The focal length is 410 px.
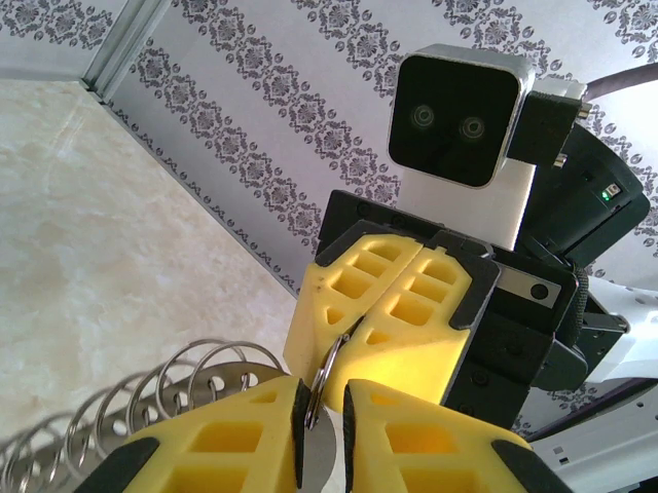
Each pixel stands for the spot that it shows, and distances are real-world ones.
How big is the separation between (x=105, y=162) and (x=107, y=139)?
2.37 inches

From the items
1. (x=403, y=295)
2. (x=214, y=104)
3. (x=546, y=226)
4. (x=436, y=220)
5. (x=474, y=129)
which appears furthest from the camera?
(x=214, y=104)

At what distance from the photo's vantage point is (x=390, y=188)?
65.9 cm

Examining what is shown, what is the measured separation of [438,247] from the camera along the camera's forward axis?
141 millimetres

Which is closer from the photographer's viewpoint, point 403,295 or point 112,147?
point 403,295

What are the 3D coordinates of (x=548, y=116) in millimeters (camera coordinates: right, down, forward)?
(75, -44, 132)

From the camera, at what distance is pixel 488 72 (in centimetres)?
12.9

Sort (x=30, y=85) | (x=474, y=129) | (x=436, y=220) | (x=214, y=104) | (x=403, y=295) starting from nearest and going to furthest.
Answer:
(x=403, y=295) → (x=474, y=129) → (x=436, y=220) → (x=30, y=85) → (x=214, y=104)

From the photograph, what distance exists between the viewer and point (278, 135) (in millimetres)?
669

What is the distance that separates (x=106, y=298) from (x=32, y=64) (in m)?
0.41

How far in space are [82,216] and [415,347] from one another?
45.8 cm

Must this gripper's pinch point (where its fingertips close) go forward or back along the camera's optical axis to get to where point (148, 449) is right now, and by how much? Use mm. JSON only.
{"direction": "back", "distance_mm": 32}

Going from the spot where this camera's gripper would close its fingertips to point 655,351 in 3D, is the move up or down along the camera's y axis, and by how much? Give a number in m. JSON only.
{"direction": "down", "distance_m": 0.033}

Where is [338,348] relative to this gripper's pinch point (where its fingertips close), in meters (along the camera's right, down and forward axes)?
(0.003, -0.010, 0.005)

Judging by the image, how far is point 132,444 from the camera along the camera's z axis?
6.3 cm

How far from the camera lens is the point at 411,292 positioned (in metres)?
0.12

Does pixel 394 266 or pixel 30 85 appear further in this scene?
pixel 30 85

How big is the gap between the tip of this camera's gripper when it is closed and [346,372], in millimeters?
8

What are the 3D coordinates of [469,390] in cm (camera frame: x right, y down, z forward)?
(5.8, 5.6, 15.9)

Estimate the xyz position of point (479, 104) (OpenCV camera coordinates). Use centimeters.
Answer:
(5.3, -4.9, 13.5)

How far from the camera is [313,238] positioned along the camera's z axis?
0.72 meters

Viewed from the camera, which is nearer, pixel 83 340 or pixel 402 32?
pixel 83 340

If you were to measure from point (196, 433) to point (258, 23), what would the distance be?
0.67 metres

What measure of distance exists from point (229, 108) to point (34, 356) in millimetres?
483

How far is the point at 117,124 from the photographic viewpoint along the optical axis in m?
0.62

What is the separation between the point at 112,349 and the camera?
370 mm

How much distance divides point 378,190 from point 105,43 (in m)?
0.50
